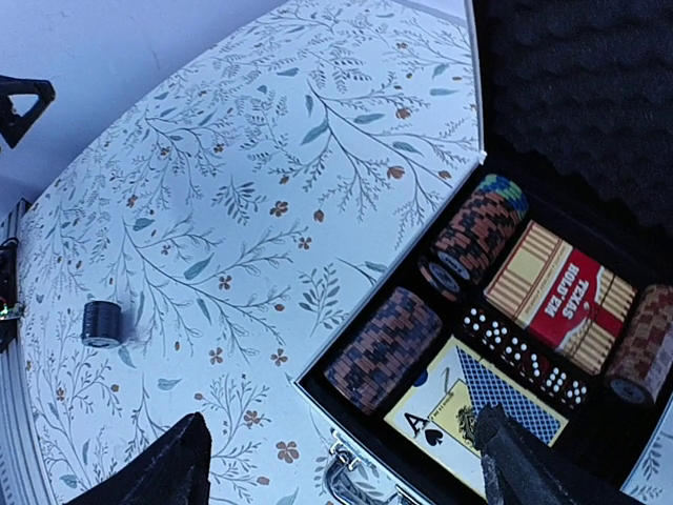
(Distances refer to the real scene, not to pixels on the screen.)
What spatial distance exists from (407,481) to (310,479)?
74 mm

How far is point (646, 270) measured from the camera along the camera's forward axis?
17.4 cm

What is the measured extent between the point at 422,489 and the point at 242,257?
8.79 inches

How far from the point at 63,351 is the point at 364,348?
0.343 metres

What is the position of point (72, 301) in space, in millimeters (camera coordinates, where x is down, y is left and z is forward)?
(59, 309, 335)

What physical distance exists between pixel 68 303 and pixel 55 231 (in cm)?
14.9

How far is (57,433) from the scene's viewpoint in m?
0.262

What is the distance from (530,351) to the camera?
0.189 meters

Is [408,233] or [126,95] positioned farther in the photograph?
[126,95]

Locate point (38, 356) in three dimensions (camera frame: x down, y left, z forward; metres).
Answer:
(0.127, 0.362, 0.315)

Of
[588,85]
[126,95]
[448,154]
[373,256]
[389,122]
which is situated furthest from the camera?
[126,95]

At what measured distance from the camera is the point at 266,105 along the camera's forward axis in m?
0.386

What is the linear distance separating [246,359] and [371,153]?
0.203m

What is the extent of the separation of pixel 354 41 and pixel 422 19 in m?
0.099

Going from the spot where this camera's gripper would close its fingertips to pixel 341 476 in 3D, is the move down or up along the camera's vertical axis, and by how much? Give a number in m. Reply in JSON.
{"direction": "down", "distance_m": 0.092}

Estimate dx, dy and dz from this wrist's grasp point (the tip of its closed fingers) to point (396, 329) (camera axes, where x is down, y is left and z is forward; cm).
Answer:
(-0.9, -3.1, 10.0)

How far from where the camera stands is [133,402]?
26.0 centimetres

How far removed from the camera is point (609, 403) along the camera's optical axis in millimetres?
158

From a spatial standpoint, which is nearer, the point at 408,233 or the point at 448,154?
the point at 408,233

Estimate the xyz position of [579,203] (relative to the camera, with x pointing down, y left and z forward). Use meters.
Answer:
(-0.031, -0.160, 0.199)

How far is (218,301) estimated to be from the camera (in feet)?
0.931

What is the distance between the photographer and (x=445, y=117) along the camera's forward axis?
1.023 feet

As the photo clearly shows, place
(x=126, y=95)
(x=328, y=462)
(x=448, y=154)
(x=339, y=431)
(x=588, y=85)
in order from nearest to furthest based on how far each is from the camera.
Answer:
(x=588, y=85) < (x=339, y=431) < (x=328, y=462) < (x=448, y=154) < (x=126, y=95)

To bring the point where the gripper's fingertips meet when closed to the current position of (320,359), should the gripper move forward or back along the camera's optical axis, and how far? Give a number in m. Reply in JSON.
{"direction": "forward", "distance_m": 0.115}

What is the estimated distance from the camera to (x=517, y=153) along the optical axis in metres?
0.218

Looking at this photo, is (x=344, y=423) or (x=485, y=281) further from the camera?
(x=485, y=281)

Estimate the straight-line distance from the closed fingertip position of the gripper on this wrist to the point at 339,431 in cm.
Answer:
10.5
